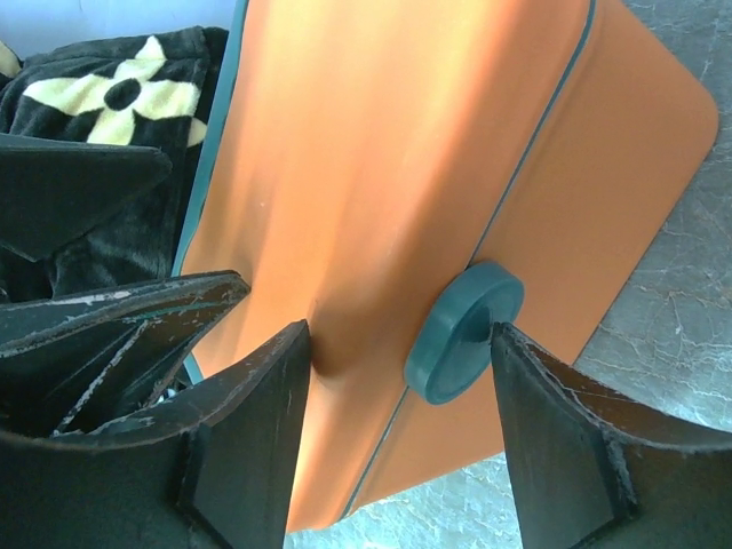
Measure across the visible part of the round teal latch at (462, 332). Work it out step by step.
Physical size ~ 4.6 cm
Edges: (424, 399), (500, 267)
Size in pixels = sqrt((500 - 424)**2 + (399 - 267)**2) = 152 px
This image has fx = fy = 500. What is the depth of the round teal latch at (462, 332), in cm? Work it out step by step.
Depth = focal length * physical size / size in pixels = 500 * 4.6 / 152 = 15.1 cm
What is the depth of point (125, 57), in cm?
48.5
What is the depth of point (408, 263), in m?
0.130
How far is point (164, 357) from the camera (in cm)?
17.5
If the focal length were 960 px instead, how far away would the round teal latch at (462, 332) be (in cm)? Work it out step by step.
Depth = focal length * physical size / size in pixels = 960 * 4.6 / 152 = 29.1 cm
